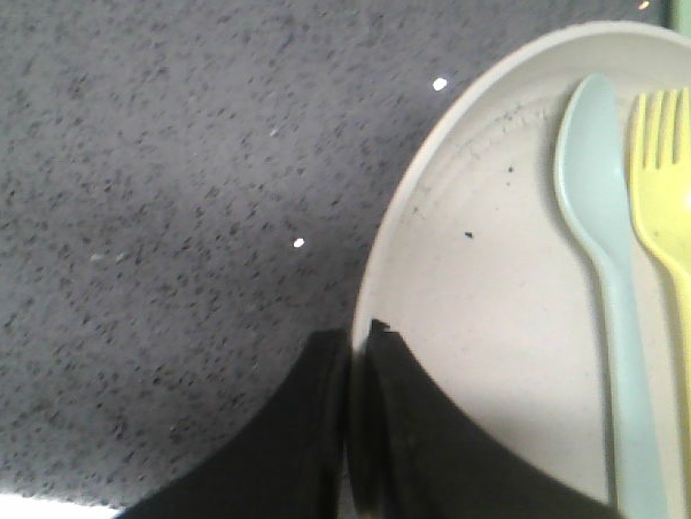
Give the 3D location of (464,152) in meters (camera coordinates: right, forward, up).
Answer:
(0.034, 0.161, 0.031)

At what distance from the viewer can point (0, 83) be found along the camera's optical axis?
0.752 ft

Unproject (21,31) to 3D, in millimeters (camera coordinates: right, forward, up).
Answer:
(-135, 236, 95)

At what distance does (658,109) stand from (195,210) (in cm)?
17.6

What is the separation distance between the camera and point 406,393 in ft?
0.303

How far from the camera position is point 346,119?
25.8cm

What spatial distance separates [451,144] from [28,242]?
0.165 meters

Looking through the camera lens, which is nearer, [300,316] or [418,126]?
[300,316]

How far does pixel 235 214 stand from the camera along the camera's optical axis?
237 mm

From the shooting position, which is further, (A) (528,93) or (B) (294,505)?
(A) (528,93)

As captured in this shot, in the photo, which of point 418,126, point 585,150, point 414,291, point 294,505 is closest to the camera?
point 294,505

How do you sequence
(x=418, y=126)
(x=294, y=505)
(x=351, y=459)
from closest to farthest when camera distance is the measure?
1. (x=294, y=505)
2. (x=351, y=459)
3. (x=418, y=126)

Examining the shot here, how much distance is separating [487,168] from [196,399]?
0.449 ft

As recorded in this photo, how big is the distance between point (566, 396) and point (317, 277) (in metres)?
0.107

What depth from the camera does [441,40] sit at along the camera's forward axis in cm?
27.9

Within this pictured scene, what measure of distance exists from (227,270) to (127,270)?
3.8 cm

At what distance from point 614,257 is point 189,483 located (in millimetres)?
165

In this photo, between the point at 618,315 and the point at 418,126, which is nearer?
the point at 618,315

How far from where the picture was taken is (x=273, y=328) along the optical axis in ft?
0.753

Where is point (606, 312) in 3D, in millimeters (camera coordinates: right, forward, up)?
(87, 188, -18)

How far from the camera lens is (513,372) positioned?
17.0 cm

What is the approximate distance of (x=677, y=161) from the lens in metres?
0.191

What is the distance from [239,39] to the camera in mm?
256
